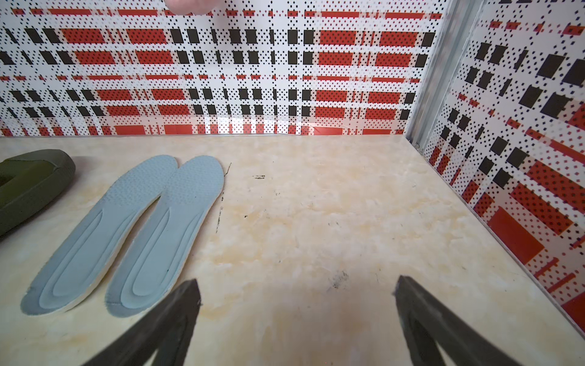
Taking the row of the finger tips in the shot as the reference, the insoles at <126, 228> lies above it.
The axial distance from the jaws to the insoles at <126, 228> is 14.3 centimeters.
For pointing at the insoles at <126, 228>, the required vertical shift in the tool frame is down.
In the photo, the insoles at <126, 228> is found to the left of the gripper.
